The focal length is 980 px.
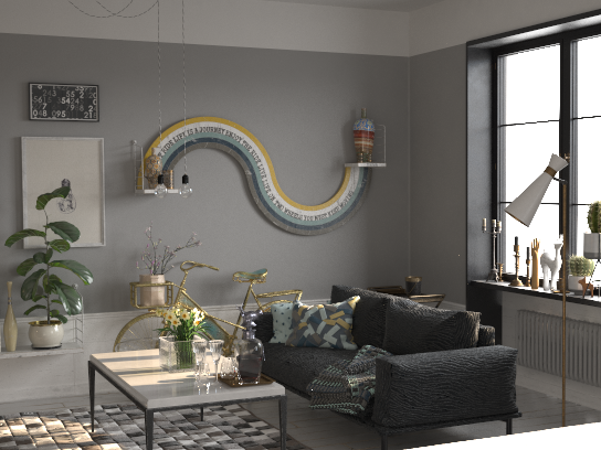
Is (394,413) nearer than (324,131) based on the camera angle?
Yes

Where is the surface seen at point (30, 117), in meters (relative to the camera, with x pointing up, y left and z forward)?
(0.77, 1.92, 7.09)

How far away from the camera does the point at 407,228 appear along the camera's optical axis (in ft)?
27.4

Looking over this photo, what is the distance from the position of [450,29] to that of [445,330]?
2908mm

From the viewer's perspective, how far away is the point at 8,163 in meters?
7.07

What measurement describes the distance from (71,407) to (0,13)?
2812mm

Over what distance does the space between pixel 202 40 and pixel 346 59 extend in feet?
4.02

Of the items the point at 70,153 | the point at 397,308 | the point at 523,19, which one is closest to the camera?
the point at 397,308

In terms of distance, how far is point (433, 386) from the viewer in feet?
17.4

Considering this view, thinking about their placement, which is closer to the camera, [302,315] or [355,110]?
[302,315]

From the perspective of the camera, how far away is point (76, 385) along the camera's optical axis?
7298 mm

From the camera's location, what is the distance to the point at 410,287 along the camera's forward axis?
763 cm

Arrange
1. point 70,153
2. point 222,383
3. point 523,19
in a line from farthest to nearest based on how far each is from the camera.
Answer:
point 70,153
point 523,19
point 222,383

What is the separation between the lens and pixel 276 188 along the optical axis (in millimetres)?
7828

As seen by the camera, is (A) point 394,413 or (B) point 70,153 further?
(B) point 70,153

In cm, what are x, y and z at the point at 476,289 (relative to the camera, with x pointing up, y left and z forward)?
(-50, -136, 748)

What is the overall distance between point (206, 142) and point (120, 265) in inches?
44.7

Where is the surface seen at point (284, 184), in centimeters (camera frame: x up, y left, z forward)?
(33, 13, 789)

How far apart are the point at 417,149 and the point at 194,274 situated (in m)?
2.14

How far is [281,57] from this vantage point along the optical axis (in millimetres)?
7842

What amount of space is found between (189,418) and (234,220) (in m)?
1.87

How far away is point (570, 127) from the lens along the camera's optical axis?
21.7 ft

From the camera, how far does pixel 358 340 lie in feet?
22.0
